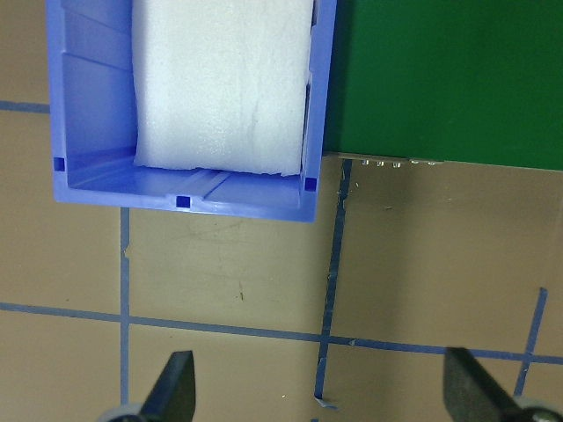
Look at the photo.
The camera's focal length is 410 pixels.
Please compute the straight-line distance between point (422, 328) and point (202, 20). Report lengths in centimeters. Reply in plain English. The distance from point (422, 328) to point (202, 20) is 40.5 centimetres.
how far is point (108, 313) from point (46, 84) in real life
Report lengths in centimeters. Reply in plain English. The distance of point (46, 84) from point (108, 313) is about 26.5 centimetres.
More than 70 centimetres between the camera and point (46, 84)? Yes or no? No.
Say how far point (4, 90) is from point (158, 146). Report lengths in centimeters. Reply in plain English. Going straight from point (4, 90) to point (158, 146) covers 18.6 centimetres.
